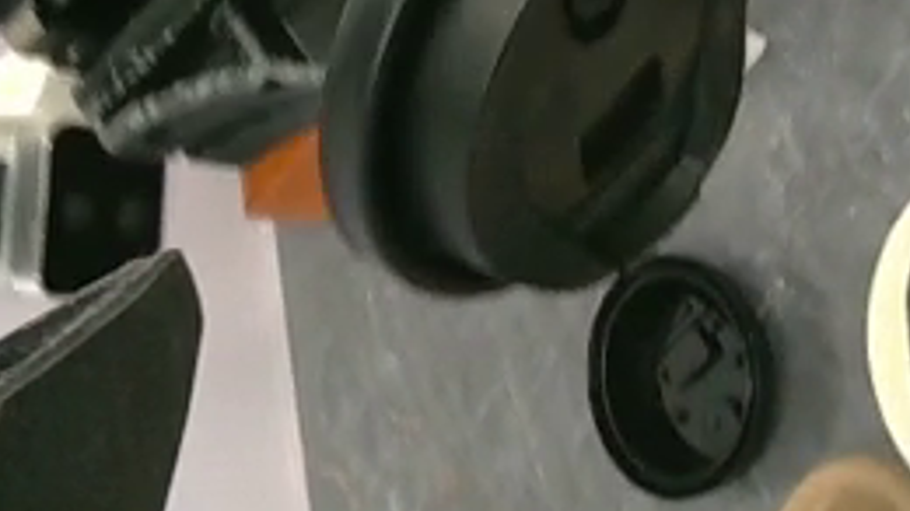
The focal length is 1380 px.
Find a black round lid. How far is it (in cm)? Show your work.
Pixel: (680, 369)
Endpoints: (682, 260), (682, 495)
Apparent size = 495 - 260 = 235 px
True size ~ 8.5 cm
Depth = focal length * true size / apparent size = 1380 * 8.5 / 235 = 49.9 cm
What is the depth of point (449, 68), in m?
0.196
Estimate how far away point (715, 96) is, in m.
0.240
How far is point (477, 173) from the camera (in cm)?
20.0
